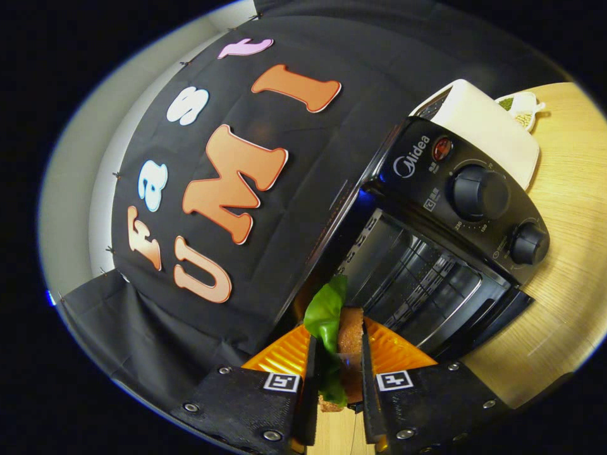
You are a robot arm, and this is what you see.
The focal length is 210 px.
1. distance from camera to the point at (398, 349), in cm? Tell me briefly.
8 cm from the camera.
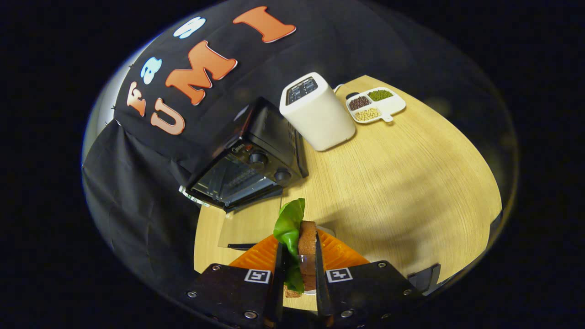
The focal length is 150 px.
2. distance from camera to the point at (197, 151), in cm? Tell me briefly.
84 cm from the camera.
